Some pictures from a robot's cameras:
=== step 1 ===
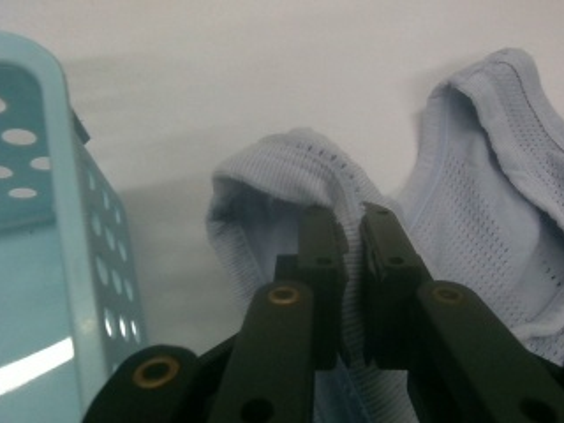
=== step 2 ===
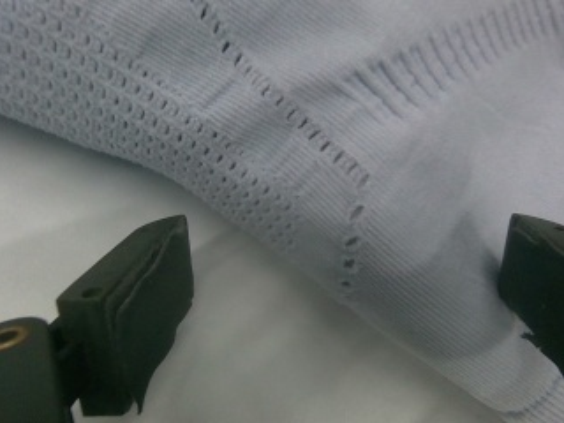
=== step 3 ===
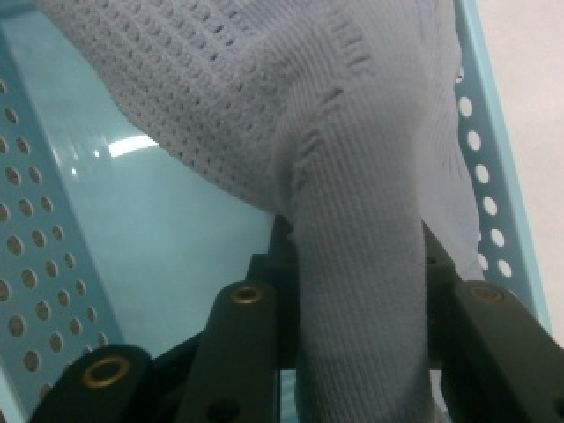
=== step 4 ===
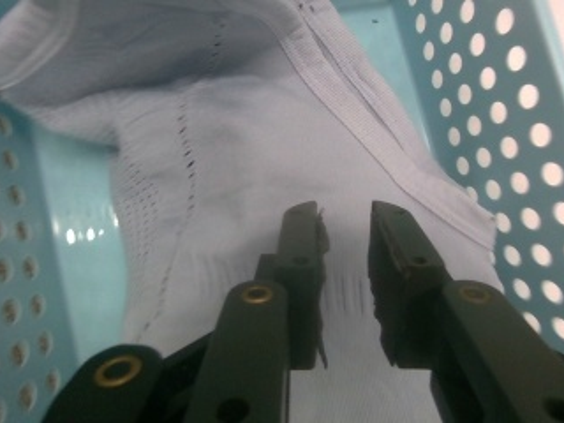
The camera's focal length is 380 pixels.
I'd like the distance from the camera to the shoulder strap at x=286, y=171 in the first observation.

The shoulder strap at x=286, y=171 in the first observation sits about 10.5 cm away.

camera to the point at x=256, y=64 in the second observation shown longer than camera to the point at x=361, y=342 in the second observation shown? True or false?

false

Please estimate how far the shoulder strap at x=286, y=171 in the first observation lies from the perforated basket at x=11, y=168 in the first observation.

About 9.6 cm, straight-line.

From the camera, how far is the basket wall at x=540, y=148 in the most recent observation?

The basket wall at x=540, y=148 in the most recent observation sits about 13.3 cm away.

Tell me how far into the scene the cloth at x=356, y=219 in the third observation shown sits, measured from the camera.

The depth is 7.4 cm.

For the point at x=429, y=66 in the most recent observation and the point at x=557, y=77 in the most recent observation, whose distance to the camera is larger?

The point at x=429, y=66 in the most recent observation is the more distant one.

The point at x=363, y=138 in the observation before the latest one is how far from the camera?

The point at x=363, y=138 in the observation before the latest one sits about 7.4 cm away.

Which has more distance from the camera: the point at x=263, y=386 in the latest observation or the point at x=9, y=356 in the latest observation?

The point at x=9, y=356 in the latest observation is the farther one.

